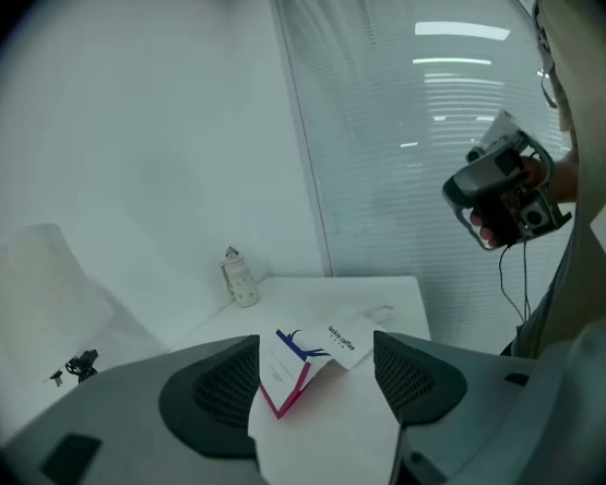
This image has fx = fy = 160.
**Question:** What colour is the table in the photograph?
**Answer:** The table is white.

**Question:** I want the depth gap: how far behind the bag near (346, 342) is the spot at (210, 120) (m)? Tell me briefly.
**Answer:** Around 0.239 metres deeper.

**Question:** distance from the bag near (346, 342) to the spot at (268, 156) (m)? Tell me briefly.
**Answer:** 0.654 metres

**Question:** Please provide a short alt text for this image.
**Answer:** A gripper reaches towards a printed paper bag on a white table while a person holds a device nearby.

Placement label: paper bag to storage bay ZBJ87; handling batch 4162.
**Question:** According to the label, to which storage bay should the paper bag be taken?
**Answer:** Storage bay ZBJ87

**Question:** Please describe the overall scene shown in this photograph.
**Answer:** A pair of dark gripper jaws is positioned over a white table on which a printed paper bag and a pale bottle rest. The table stands against a white wall beside a large glossy panel that reflects ceiling lights. On the right, a person's hand holds a grey and black device with cables attached.

